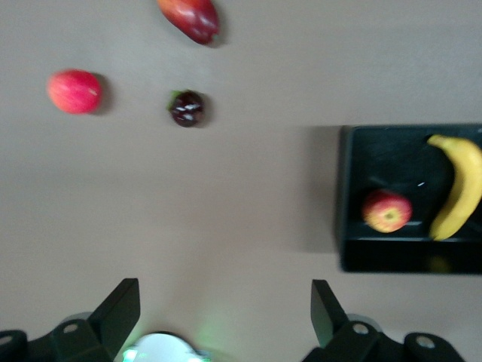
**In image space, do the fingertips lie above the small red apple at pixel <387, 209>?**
no

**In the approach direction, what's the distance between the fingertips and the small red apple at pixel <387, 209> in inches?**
12.2 inches

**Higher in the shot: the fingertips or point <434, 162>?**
point <434, 162>

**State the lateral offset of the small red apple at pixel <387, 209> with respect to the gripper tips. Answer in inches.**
9.6 inches right

